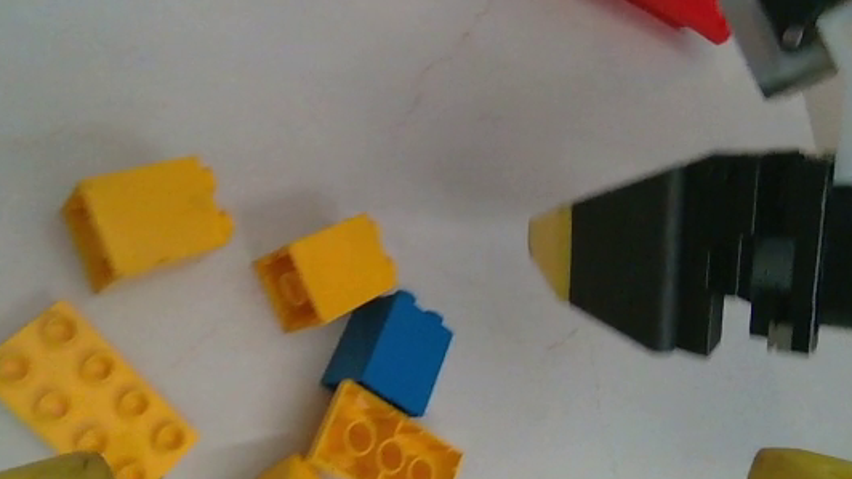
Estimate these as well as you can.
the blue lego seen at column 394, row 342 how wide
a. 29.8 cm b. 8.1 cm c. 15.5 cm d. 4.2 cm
d.
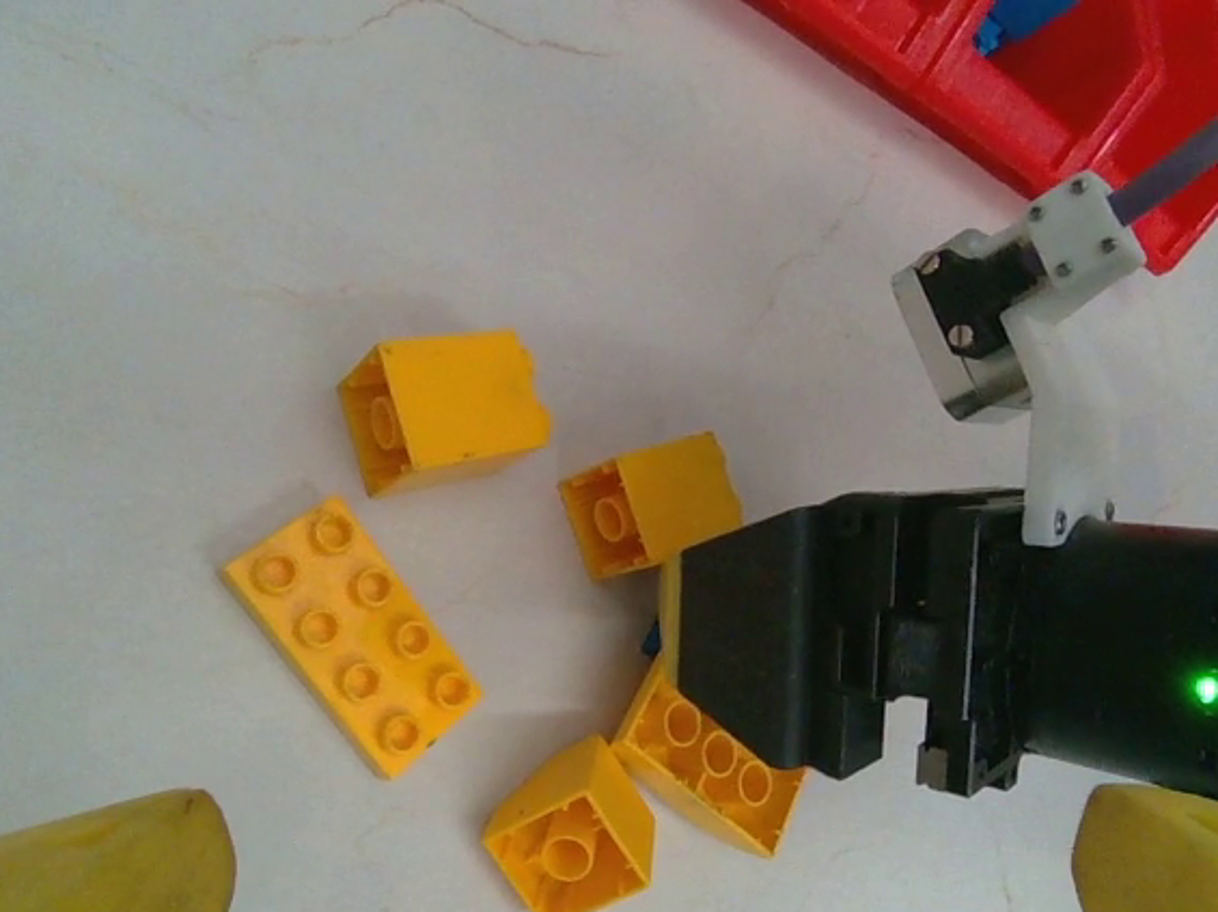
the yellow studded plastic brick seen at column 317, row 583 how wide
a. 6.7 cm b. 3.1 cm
b.
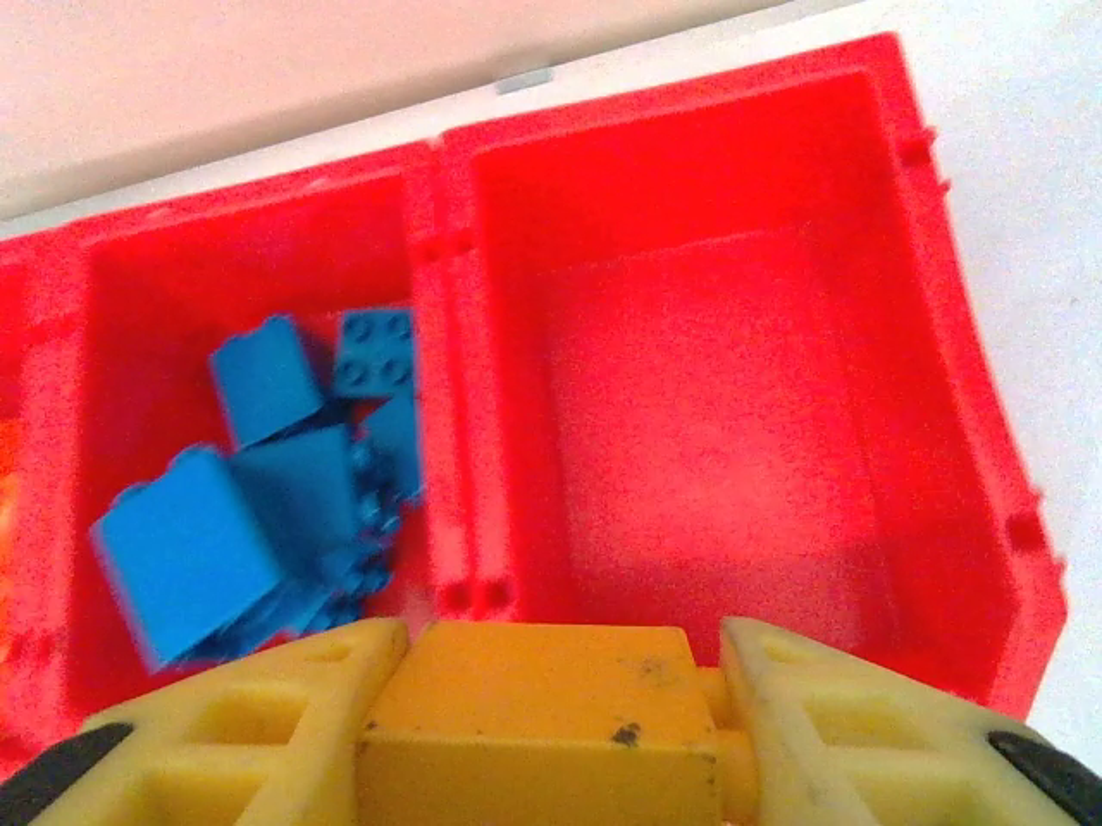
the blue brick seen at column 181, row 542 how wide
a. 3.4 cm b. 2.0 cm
a.
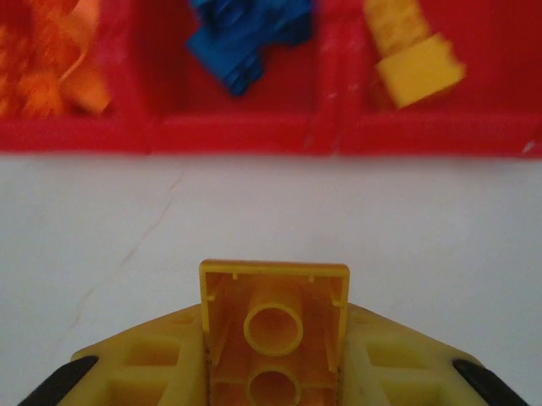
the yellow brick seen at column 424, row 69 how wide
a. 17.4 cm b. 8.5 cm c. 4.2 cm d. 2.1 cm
c.
